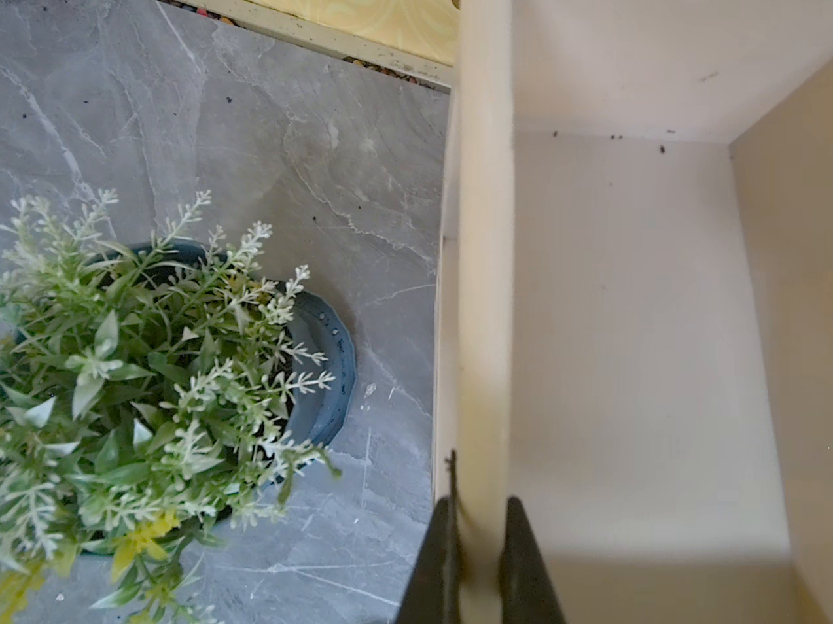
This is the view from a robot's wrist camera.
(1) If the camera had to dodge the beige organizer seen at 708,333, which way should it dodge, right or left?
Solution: Left.
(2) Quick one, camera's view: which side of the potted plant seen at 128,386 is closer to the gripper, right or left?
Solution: Right.
